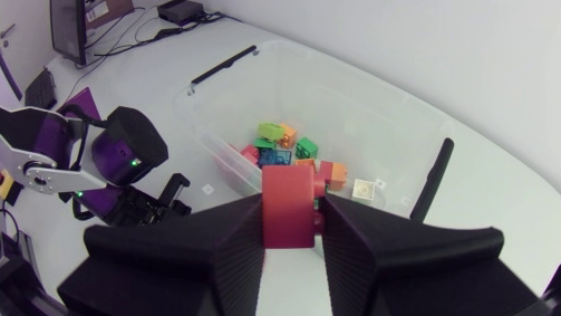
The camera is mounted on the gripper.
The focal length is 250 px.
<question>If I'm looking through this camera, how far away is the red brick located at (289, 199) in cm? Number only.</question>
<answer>9.2</answer>
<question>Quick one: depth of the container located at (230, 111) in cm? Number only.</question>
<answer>35.1</answer>
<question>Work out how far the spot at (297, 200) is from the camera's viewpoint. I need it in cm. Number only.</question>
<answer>9.2</answer>
